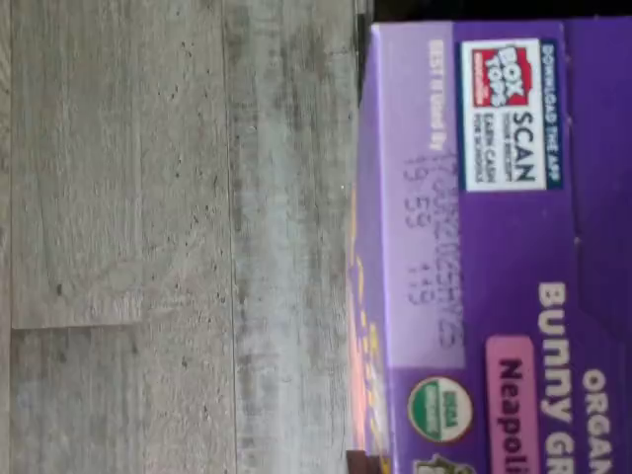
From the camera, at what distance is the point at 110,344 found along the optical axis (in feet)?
1.229

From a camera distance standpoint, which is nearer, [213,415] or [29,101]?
[213,415]

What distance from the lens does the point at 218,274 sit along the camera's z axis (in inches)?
14.81

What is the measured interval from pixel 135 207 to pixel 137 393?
11.6 cm

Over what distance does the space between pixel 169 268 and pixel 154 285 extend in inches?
0.57

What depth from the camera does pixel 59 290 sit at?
380 mm

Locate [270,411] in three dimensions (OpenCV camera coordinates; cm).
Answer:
(-3.4, 10.1, 36.7)

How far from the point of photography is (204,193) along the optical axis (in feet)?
1.252

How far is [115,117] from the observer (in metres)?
0.389

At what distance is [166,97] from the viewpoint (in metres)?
0.388

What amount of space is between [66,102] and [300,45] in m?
0.157

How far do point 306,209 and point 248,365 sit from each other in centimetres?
10.4

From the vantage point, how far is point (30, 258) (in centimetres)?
38.3

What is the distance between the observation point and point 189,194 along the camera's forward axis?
1.253ft

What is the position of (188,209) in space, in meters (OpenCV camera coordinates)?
(-0.087, -0.024, 0.381)

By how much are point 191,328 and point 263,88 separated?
0.160 meters

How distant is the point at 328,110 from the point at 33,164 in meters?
0.194

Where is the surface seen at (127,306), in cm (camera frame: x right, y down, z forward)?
(-12.4, 3.7, 37.7)

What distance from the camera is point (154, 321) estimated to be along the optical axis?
0.375 meters
